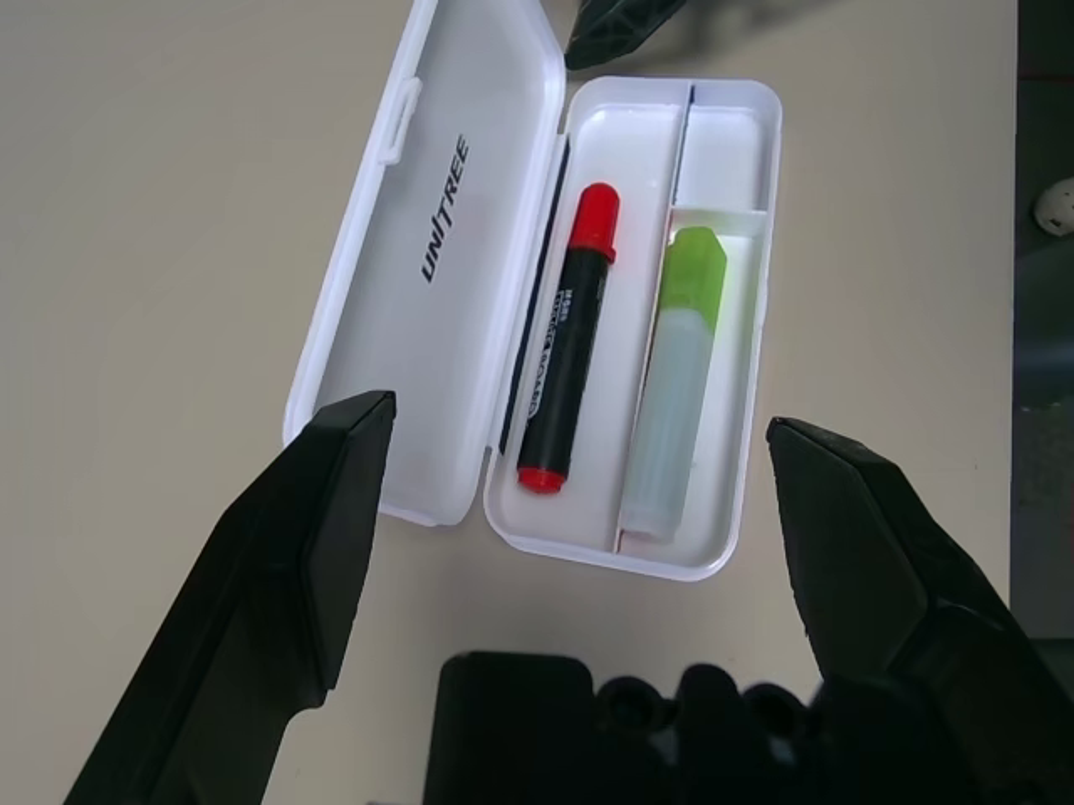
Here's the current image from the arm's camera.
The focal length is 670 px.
length the lime-green highlighter at <695, 260> please
Measure in cm. Answer: 11.5cm.
What's the actual width across the lime-green highlighter at <695, 260>? Measure in cm. Answer: 2.1cm.
How wide do my fingers need to spread to hold the marker at <591, 255>? Measure in cm. Answer: 1.8cm.
